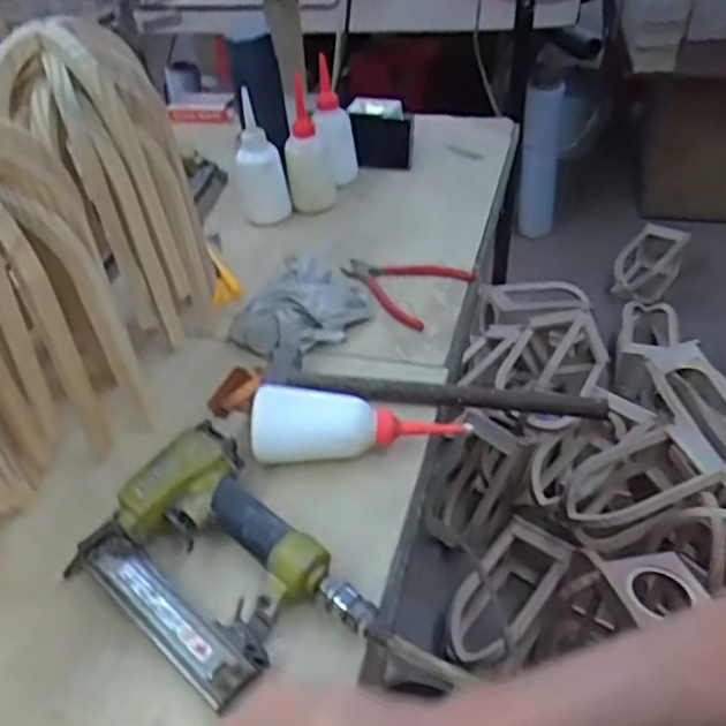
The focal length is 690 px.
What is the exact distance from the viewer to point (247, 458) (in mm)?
596

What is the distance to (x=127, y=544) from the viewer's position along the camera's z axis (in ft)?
1.73

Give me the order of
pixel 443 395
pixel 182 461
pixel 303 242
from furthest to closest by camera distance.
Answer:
pixel 303 242 → pixel 443 395 → pixel 182 461

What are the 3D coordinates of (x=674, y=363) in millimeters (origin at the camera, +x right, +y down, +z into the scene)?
(602, 1, 1342)

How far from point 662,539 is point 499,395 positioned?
0.77 meters

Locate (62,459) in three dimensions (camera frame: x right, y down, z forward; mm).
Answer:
(-257, 82, 595)

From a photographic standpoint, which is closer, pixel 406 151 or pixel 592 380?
pixel 406 151

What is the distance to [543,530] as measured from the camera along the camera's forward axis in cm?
119.6

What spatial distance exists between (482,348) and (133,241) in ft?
2.98

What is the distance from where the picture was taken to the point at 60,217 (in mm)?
527

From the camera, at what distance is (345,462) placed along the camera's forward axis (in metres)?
0.60

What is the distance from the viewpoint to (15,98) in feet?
2.02

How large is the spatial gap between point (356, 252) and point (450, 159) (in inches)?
7.41

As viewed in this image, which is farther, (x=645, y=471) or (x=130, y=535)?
(x=645, y=471)

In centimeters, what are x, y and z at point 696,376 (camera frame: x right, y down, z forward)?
(60.9, 2.4, 126.8)

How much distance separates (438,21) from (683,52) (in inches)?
23.19

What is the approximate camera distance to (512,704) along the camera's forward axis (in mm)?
377

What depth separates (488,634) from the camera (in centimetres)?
111.3

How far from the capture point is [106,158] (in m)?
0.60

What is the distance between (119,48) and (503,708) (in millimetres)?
592

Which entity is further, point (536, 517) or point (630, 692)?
point (536, 517)

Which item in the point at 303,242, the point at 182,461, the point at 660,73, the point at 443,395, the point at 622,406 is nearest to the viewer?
the point at 182,461

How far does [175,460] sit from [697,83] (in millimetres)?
1564
